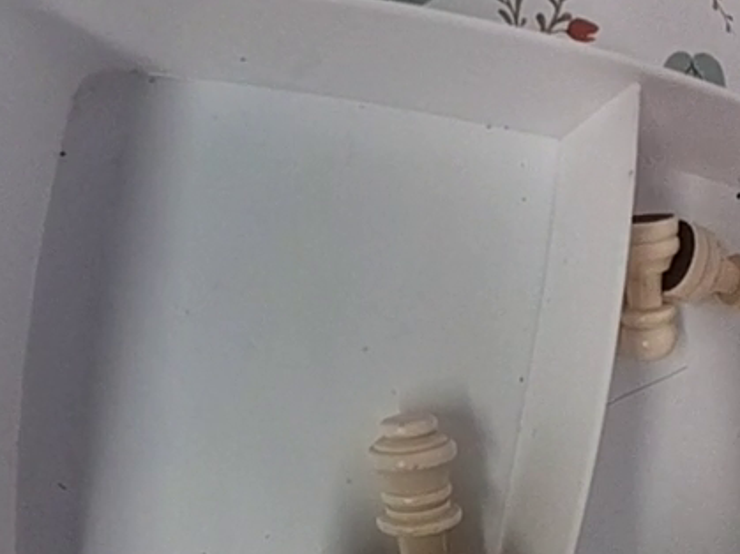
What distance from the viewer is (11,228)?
96 millimetres

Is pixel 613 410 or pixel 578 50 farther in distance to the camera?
pixel 613 410

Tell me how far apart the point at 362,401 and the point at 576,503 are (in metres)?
0.043

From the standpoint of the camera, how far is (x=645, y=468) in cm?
11.3

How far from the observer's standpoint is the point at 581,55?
0.081 metres

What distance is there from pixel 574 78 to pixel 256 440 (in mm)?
84

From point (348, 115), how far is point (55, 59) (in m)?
0.057

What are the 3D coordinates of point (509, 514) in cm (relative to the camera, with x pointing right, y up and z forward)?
(2.7, -4.6, 10.9)

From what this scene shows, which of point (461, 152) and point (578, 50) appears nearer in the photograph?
point (578, 50)

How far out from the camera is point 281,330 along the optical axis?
4.32 inches

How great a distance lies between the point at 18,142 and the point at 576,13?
11.6 centimetres

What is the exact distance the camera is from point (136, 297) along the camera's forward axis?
10.8cm

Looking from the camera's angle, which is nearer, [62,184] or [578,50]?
[578,50]

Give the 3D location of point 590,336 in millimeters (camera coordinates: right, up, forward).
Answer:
(35, -9, 91)

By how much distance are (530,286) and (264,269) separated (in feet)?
0.166

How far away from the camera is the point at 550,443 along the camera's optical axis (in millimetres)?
98

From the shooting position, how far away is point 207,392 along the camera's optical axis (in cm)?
10.8

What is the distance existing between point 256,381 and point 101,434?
0.033 meters

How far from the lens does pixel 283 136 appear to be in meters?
0.111

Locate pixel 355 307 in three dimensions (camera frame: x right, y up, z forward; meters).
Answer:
(-0.003, -0.006, 0.111)

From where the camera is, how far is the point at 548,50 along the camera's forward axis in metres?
0.082
